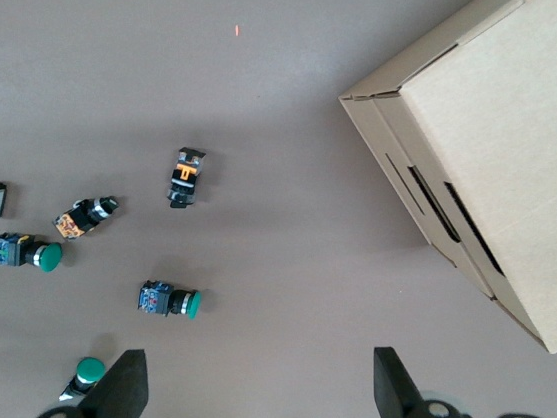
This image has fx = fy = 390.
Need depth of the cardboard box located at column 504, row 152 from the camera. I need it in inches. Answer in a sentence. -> In camera coordinates, the cardboard box located at column 504, row 152 has a depth of 10.0 in.
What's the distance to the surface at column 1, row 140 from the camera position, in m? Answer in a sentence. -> The camera is separated from the surface at column 1, row 140 by 0.496 m.
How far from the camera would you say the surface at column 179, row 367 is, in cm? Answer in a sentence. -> The depth of the surface at column 179, row 367 is 58.6 cm.
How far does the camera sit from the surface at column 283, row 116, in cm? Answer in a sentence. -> The surface at column 283, row 116 sits 49.1 cm from the camera.
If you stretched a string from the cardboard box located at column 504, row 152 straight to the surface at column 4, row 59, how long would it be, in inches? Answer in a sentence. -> Measured point to point, the cardboard box located at column 504, row 152 and the surface at column 4, row 59 are 21.5 in apart.
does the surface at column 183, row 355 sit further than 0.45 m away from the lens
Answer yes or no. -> Yes.
